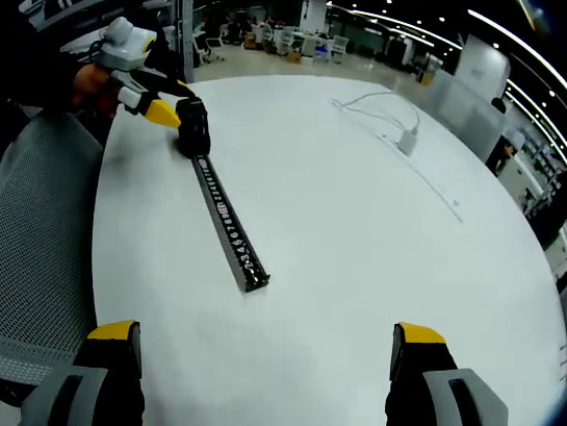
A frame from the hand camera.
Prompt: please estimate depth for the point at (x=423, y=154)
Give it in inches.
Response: Approximately 17.7 inches.

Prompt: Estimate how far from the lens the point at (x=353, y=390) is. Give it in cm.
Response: Approximately 15.3 centimeters.

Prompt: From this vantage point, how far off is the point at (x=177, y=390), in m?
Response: Approximately 0.131 meters.

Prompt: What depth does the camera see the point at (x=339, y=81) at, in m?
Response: Approximately 0.691 meters.

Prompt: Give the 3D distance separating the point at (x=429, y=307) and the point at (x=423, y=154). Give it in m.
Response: Approximately 0.384 meters.

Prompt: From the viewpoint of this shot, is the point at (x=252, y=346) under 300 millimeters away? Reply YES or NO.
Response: YES.

